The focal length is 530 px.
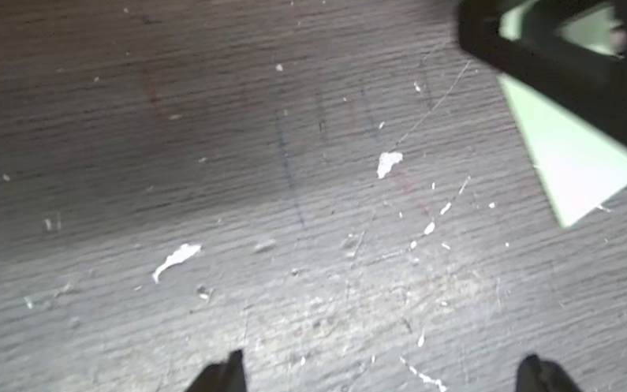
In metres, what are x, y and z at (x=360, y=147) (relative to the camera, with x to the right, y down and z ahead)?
(0.017, -0.017, 0.184)

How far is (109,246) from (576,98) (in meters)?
0.139

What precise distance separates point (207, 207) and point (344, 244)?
4.7 cm

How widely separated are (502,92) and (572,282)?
0.078m

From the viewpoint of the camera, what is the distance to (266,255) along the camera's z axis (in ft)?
0.602

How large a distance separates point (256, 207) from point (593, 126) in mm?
106

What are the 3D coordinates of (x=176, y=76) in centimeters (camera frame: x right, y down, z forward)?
(-4.2, -3.6, 16.8)

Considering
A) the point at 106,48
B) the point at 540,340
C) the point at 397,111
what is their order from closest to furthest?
the point at 106,48 < the point at 397,111 < the point at 540,340

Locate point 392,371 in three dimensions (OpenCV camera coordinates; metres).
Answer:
(0.030, 0.057, 0.200)

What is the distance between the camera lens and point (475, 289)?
7.96 inches

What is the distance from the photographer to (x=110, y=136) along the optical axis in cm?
16.7

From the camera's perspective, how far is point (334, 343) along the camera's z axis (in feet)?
0.636

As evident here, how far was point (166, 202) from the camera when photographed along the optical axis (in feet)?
0.571

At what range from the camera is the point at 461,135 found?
191 mm

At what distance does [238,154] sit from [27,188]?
0.198ft

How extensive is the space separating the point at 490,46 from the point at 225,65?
0.273 feet

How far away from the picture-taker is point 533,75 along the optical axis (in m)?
0.130

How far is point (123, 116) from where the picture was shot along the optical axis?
167 millimetres

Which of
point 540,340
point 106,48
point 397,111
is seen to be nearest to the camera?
point 106,48

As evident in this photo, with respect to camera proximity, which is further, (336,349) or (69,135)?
(336,349)

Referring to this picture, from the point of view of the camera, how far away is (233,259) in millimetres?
182

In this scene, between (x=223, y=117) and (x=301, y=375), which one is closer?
(x=223, y=117)

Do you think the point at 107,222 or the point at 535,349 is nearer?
the point at 107,222
